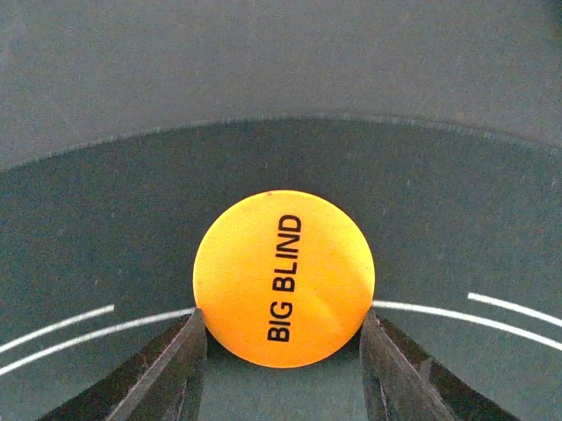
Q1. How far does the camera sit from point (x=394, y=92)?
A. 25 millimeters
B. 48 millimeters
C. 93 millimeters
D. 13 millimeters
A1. C.

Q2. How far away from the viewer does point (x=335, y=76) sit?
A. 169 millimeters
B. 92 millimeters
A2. B.

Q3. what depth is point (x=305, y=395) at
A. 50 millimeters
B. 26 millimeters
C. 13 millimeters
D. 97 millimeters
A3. D.

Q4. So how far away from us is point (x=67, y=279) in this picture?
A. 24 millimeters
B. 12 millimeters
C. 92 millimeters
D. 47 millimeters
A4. C.

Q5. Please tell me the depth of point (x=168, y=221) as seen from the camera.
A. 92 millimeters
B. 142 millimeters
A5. A.

